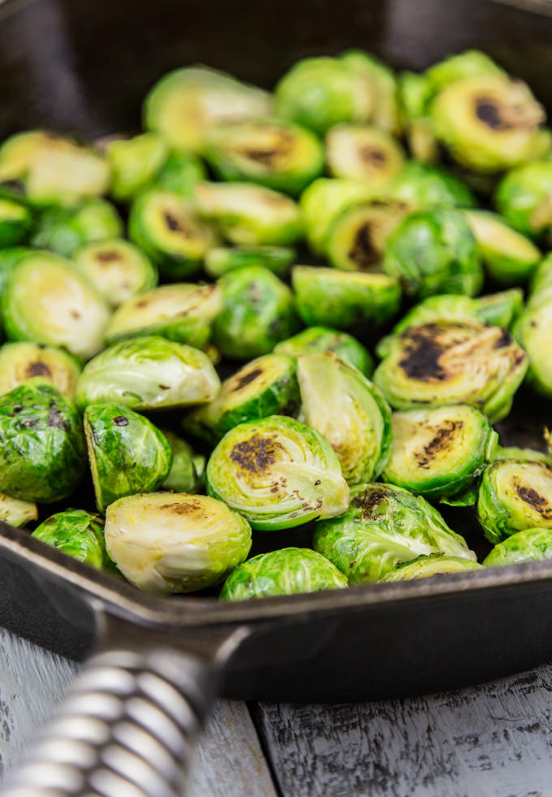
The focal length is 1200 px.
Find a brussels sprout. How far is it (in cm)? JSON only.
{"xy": [384, 532], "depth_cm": 29.7}
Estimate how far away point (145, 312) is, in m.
0.35
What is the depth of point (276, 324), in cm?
36.8
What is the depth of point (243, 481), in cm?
30.2
